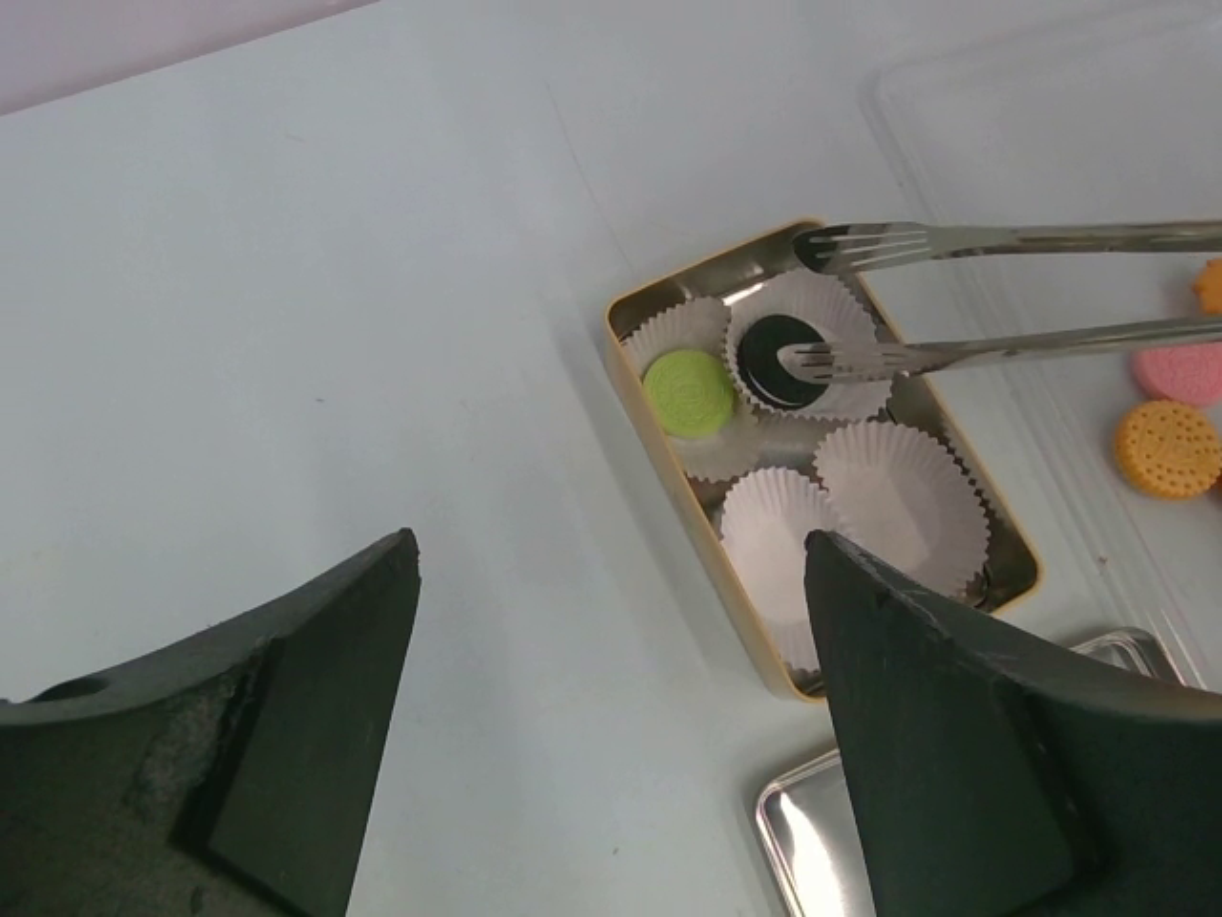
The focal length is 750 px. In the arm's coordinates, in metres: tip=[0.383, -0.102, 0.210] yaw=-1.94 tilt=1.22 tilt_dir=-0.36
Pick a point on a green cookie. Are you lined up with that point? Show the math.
Green cookie: pixel (688, 390)
Where the gripper would land if lowered straight down: (626, 649)
Gap right in the picture ≈ 0.031 m
Gap up in the picture ≈ 0.118 m
Picture right, in the arm's axes = (cos(yaw), sin(yaw)) = (cos(-1.94), sin(-1.94)) = (-0.361, -0.933)
Picture up, in the arm's axes = (-sin(yaw), cos(yaw)) = (0.933, -0.361)
Move = gap right * picture right + gap up * picture up = 0.031 * (-0.361, -0.933) + 0.118 * (0.933, -0.361) = (0.099, -0.072) m
Goal = tip + move = (0.383, -0.102) + (0.099, -0.072) = (0.482, -0.174) m
Distance to move = sqrt(0.099^2 + (-0.072)^2) = 0.122 m
Lined up (within 0.02 m)? 0.122 >= 0.02, so no
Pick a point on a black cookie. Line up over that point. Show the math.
Black cookie: pixel (774, 354)
Where the gripper would land if lowered straight down: (626, 649)
Gap right in the picture ≈ 0.071 m
Gap up in the picture ≈ 0.132 m
Picture right, in the arm's axes = (cos(yaw), sin(yaw)) = (cos(-1.94), sin(-1.94)) = (-0.361, -0.933)
Picture up, in the arm's axes = (-sin(yaw), cos(yaw)) = (0.933, -0.361)
Move = gap right * picture right + gap up * picture up = 0.071 * (-0.361, -0.933) + 0.132 * (0.933, -0.361) = (0.098, -0.114) m
Goal = tip + move = (0.383, -0.102) + (0.098, -0.114) = (0.481, -0.216) m
Distance to move = sqrt(0.098^2 + (-0.114)^2) = 0.150 m
Lined up before moving (within 0.02 m)? 0.150 >= 0.02, so no
